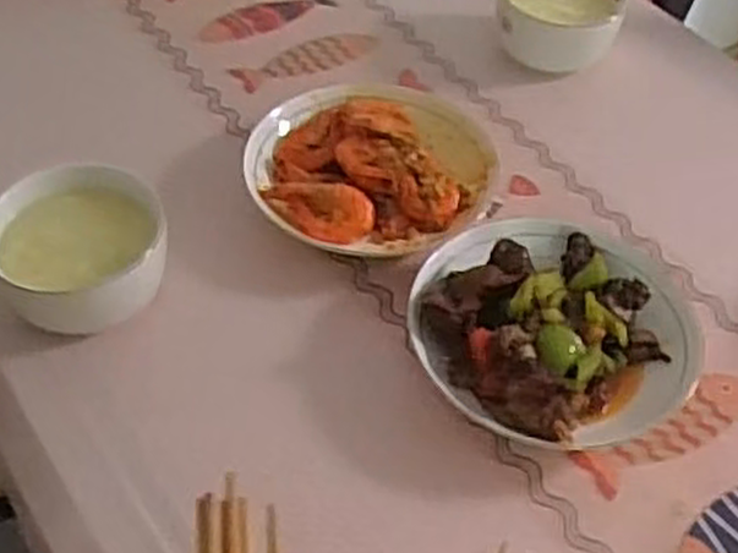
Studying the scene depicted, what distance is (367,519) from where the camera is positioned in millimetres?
612

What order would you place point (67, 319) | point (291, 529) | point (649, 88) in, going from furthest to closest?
point (649, 88) → point (67, 319) → point (291, 529)

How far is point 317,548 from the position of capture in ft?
1.963

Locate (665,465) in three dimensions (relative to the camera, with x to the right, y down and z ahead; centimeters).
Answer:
(19.8, 12.7, 63.8)

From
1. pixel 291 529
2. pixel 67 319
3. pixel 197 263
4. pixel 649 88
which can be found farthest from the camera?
pixel 649 88

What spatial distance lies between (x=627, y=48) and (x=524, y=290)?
36.3 cm

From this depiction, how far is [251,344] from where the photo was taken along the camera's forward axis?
2.294 ft

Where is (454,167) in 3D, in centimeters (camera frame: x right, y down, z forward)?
(7.1, -9.0, 79.0)

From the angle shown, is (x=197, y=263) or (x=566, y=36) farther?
(x=566, y=36)

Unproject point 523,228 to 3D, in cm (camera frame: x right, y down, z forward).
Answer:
(11.8, -3.7, 73.1)

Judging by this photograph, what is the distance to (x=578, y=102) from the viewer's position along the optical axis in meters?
0.874

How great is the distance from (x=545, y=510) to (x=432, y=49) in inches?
19.42

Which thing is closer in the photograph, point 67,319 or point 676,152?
point 67,319

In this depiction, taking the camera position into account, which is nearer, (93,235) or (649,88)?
(93,235)

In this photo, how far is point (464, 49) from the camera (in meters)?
0.927

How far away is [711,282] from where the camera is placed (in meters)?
0.772

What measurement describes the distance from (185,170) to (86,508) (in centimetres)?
30.5

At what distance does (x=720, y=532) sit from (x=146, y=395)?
38.8 cm

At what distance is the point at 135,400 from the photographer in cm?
65.5

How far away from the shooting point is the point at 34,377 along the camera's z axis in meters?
0.651

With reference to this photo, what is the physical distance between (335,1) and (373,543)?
60.1 centimetres

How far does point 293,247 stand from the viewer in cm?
76.0

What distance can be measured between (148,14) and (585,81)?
426 mm
